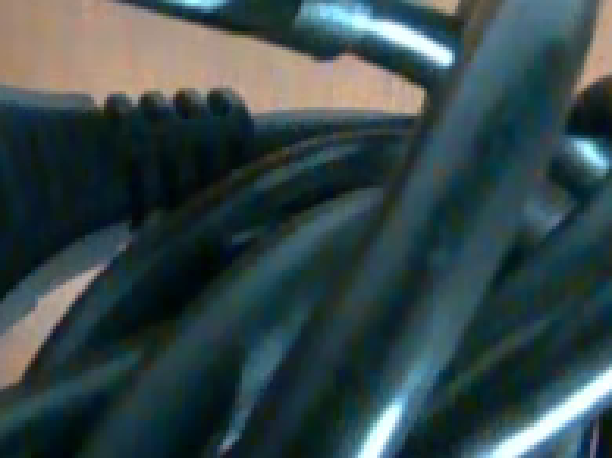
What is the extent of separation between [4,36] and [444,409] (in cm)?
19.1

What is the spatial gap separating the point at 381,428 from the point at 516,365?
0.014m

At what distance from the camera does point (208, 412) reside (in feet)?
0.233

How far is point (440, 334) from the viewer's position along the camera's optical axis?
7.1cm

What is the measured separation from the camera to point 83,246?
104 mm

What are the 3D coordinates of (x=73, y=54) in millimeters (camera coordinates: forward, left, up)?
(249, 57, 43)

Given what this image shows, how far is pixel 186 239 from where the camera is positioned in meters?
0.091

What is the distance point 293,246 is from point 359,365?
1.5cm

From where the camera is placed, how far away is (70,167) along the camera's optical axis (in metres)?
0.104

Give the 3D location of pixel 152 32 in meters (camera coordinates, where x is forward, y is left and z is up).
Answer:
(0.263, 0.039, 0.051)

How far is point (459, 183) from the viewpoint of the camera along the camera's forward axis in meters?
0.073

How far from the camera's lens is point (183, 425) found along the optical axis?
70 millimetres

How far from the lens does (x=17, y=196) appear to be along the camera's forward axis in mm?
101

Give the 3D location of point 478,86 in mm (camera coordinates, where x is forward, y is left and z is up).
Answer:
(77, -12, 10)

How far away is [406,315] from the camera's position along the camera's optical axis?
2.75 inches
